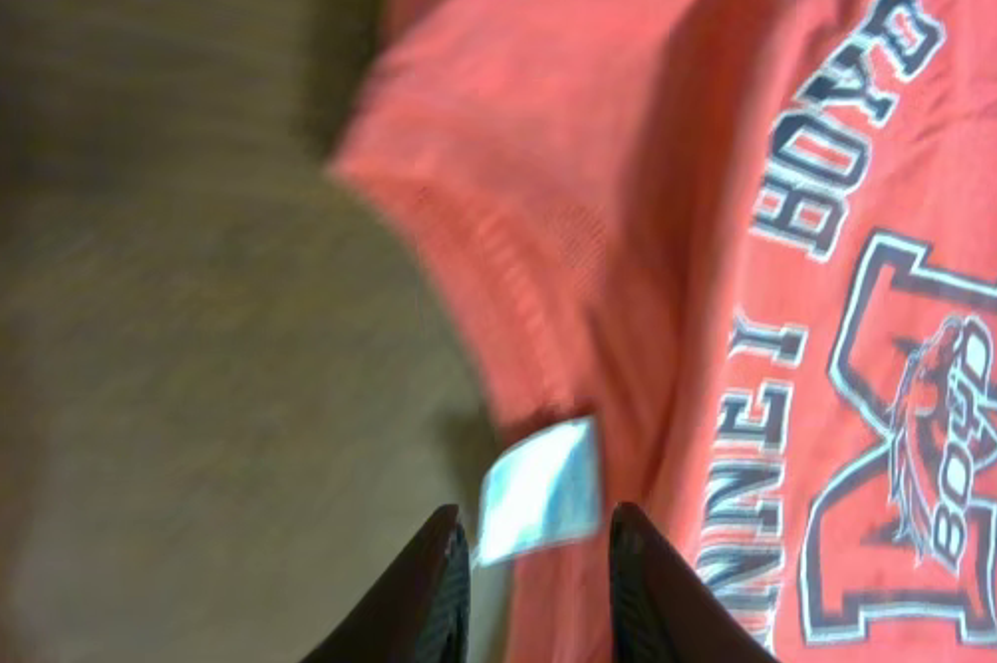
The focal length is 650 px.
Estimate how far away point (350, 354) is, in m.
0.155
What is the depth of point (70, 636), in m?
0.137
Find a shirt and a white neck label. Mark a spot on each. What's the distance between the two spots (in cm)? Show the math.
Shirt: pixel (662, 171), depth ≈ 17.9 cm
White neck label: pixel (539, 487), depth ≈ 16.8 cm
Difference in the image plane ≈ 9.1 cm
Depth difference = 17.9 − 16.8 = 1.1 cm
Straight-line distance = √(difference in the image plane² + depth difference²) = √(9.1² + 1.1²) = 9.2 cm
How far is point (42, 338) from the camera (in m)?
0.130
